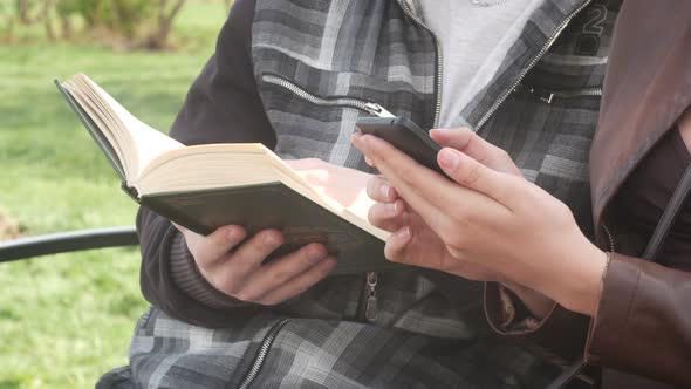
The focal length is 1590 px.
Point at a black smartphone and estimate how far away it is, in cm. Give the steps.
Location: (404, 138)
Edge pixels: (361, 117), (445, 173)
Size in the image = √((445 - 361)² + (173 - 117)²) = 101 px
Actual size ≈ 6.5 cm
Distance from the camera = focal length · actual size / size in the image = 1590 · 6.5 / 101 = 102.3 cm
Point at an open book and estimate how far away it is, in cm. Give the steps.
Location: (223, 184)
Edge pixels: (56, 83), (396, 266)
Size in the image = √((396 - 56)² + (266 - 83)²) = 386 px
Actual size ≈ 26.9 cm
Distance from the camera = focal length · actual size / size in the image = 1590 · 26.9 / 386 = 110.8 cm
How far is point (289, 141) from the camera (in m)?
1.31
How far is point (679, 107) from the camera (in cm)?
109.2
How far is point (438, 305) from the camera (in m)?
1.26
